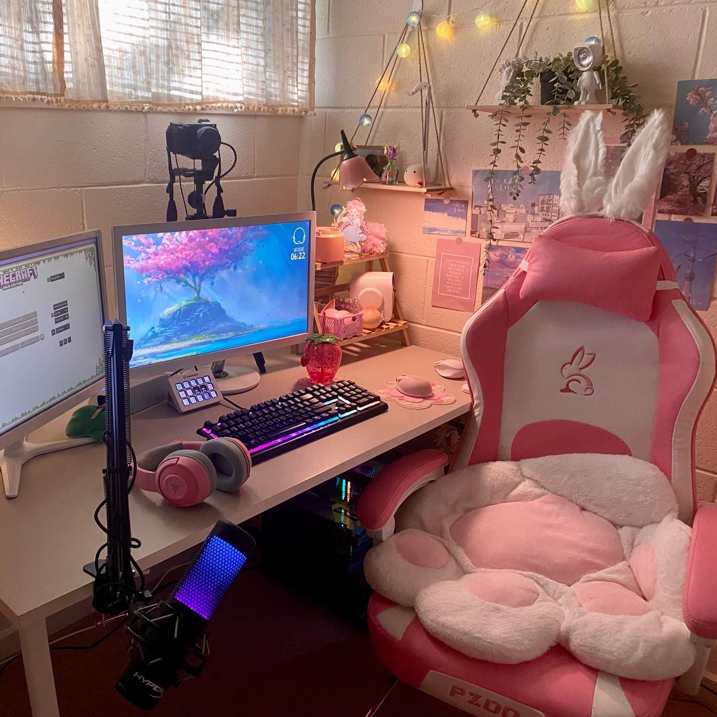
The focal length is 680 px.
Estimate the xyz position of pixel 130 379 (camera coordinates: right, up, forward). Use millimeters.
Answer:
(-533, -49, 1589)

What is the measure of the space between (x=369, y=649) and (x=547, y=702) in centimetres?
82

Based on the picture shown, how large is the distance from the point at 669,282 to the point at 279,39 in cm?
135

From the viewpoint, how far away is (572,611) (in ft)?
4.09

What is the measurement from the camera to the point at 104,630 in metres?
1.88

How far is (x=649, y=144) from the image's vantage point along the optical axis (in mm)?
1395

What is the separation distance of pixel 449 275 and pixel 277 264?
0.57m

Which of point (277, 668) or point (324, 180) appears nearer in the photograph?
point (277, 668)

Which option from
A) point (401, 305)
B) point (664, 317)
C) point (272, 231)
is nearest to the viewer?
point (664, 317)

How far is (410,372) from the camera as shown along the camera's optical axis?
192cm

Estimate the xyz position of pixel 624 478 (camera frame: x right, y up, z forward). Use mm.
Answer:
(578, -261, 1476)

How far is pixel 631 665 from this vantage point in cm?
113

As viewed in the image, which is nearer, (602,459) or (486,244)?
(602,459)

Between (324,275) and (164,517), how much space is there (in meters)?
1.01

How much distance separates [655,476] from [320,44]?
1.63 meters

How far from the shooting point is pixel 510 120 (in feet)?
5.99

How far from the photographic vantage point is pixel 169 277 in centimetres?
156

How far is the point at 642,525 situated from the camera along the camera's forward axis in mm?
1459

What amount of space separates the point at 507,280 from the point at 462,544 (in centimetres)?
68

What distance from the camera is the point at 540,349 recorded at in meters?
1.57

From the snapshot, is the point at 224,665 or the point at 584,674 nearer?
the point at 584,674

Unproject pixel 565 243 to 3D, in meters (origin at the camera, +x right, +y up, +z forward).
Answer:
(0.46, 0.26, 1.51)

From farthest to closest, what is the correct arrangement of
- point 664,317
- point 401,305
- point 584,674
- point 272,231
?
point 401,305, point 272,231, point 664,317, point 584,674
